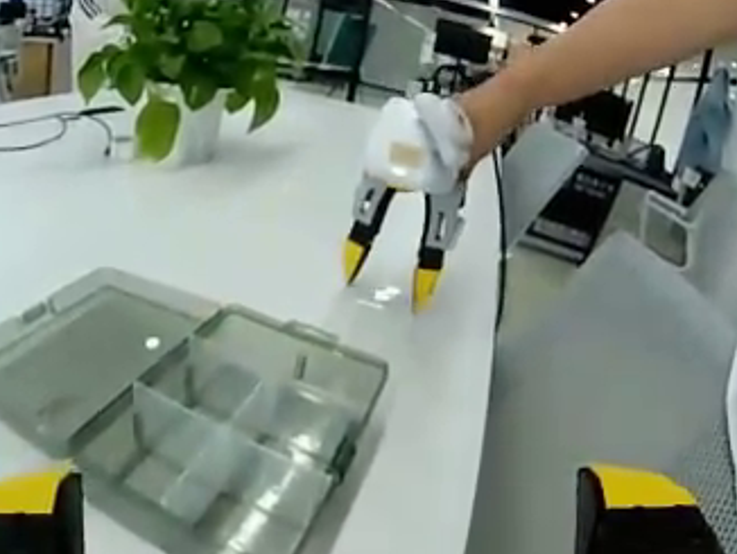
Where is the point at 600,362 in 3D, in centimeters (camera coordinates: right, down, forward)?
(15.8, 5.8, 29.2)

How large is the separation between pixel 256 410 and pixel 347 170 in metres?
0.628

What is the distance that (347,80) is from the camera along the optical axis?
2041 mm

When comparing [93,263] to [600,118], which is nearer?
[93,263]

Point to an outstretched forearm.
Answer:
[611,19]

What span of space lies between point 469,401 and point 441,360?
0.050m

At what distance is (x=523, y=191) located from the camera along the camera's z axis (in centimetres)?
125.4

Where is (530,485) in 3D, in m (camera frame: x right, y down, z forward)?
(0.103, 0.130, 0.267)

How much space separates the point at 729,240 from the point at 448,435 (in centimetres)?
239.1

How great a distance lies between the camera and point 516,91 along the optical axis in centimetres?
37.7

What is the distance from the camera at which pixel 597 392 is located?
0.909 ft

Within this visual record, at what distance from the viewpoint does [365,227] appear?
0.433 meters

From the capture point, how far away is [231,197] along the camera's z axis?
60.4 cm

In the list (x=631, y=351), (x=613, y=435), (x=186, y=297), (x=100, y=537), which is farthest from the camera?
(x=186, y=297)

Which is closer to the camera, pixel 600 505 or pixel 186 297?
pixel 600 505

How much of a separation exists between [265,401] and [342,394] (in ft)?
0.164

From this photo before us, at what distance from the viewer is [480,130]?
0.386 m

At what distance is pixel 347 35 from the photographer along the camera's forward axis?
1.897 meters
